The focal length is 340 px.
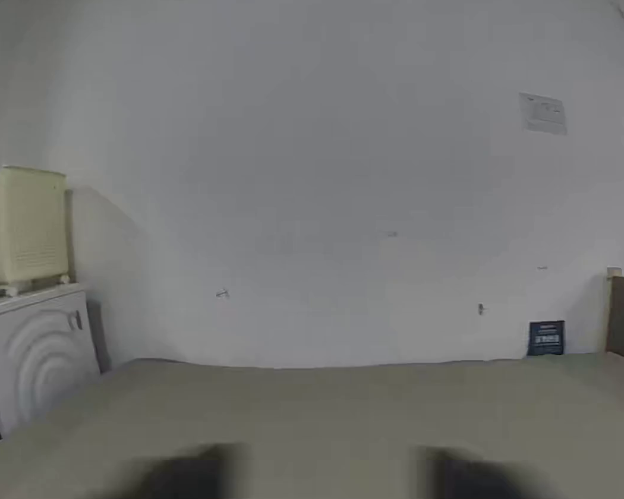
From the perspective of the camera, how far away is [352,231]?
1.20m

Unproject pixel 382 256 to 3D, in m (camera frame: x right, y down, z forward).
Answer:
(0.251, 0.024, 1.193)

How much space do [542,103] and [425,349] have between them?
113.4cm

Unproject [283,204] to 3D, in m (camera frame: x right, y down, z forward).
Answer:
(-0.105, -0.165, 1.229)

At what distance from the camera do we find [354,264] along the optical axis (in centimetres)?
120.4

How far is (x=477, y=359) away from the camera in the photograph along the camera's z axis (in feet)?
3.78

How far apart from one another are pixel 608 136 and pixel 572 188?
370 millimetres

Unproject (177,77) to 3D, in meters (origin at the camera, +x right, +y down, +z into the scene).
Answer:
(-0.565, -0.745, 1.263)

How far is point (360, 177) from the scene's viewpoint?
1.20 m

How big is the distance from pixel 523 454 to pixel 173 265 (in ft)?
4.28

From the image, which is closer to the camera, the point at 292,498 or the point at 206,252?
the point at 292,498

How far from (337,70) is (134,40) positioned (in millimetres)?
979

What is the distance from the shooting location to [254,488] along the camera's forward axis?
0.49m

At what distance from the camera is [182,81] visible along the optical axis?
1.26m

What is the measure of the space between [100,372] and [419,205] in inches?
62.59

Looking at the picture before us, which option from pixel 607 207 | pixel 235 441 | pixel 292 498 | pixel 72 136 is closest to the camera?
pixel 292 498

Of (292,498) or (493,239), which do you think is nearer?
(292,498)

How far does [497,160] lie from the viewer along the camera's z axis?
1.14m

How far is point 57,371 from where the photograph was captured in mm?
962

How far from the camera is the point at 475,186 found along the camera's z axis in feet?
3.78

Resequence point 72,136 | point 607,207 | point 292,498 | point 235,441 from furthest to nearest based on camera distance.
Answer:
point 72,136 → point 607,207 → point 235,441 → point 292,498

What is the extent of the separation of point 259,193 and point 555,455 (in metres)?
1.20

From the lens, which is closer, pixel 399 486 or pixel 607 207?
pixel 399 486
